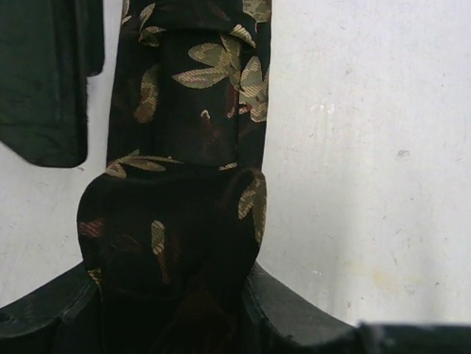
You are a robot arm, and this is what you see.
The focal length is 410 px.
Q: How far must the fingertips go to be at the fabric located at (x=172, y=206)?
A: approximately 5.0 cm
